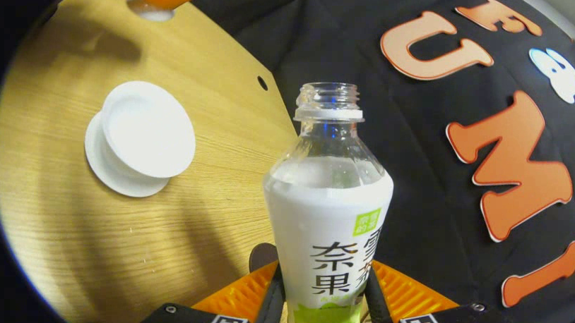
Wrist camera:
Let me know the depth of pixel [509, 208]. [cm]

31.8 cm

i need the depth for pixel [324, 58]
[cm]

59.7 cm

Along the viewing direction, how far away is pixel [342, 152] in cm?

8.6 cm

